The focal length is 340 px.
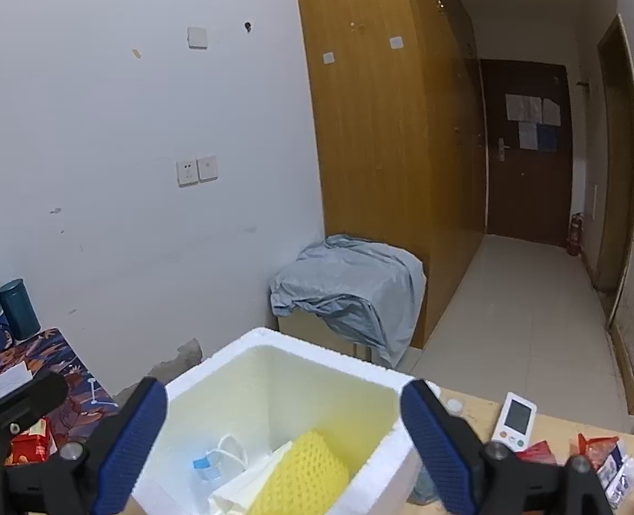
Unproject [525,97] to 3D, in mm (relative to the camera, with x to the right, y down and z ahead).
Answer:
(2316, -1803, 2829)

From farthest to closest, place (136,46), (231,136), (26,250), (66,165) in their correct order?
(231,136) > (136,46) > (66,165) > (26,250)

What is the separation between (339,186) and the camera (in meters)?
1.698

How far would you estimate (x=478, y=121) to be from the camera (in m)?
2.717

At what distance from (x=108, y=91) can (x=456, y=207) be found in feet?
6.344

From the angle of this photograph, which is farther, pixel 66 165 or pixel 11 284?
pixel 66 165

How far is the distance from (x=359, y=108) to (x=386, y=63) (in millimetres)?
263

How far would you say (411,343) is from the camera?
1719 mm

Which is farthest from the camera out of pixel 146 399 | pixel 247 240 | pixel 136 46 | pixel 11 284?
pixel 247 240

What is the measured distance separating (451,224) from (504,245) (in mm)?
1816

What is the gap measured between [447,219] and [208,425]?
70.33 inches

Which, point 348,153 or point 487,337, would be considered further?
point 487,337

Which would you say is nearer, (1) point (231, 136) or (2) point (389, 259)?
(1) point (231, 136)

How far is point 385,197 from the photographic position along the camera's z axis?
1.572 meters

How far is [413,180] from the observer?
57.54 inches

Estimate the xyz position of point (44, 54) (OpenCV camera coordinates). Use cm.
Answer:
(-74.3, -62.2, 57.5)

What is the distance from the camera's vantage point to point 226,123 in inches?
46.73

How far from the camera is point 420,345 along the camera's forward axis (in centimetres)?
169.5

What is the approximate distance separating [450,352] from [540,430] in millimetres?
1446

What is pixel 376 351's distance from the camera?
1.311 m

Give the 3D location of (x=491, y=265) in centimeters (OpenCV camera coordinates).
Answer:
(159.2, 3.7, 275.0)

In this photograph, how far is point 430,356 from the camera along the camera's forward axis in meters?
1.648

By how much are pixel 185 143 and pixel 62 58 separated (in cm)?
54.2
